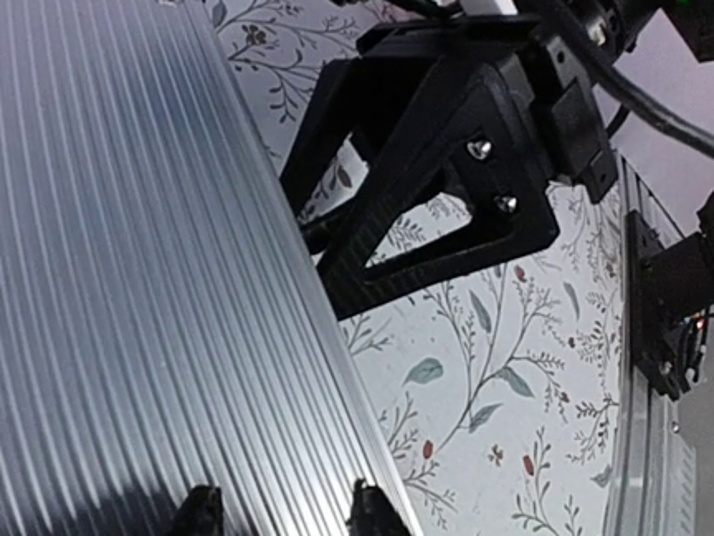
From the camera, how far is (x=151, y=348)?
0.10 metres

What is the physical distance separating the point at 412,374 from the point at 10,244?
0.579ft

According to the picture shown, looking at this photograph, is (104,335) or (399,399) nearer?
(104,335)

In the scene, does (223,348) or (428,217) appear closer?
(223,348)

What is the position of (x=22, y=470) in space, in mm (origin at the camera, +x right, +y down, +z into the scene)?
(-55, 36, 79)

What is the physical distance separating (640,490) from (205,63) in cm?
35.0

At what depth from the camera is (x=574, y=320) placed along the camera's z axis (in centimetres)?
35.2

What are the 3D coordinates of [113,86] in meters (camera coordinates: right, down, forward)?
(-0.061, -0.046, 0.128)

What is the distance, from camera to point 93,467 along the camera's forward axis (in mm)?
88

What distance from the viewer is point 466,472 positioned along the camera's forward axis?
0.765 ft

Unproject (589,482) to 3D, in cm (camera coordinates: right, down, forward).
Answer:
(13.3, 12.1, 28.8)

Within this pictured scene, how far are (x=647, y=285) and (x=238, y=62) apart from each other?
370mm

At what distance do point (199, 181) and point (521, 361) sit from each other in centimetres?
21.8

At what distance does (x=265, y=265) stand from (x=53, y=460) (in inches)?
2.66

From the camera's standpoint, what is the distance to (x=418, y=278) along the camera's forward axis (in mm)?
170

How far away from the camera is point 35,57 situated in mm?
116

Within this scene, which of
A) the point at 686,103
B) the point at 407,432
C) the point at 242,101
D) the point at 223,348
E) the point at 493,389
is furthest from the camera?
the point at 686,103

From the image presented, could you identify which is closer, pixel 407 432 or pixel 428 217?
pixel 407 432

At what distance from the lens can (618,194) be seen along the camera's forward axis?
53.4cm

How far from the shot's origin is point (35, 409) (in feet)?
0.28

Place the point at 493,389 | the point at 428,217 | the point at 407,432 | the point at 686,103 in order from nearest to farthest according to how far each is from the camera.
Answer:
the point at 407,432
the point at 493,389
the point at 428,217
the point at 686,103

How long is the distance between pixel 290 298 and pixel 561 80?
96 millimetres

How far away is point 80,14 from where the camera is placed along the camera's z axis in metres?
0.13
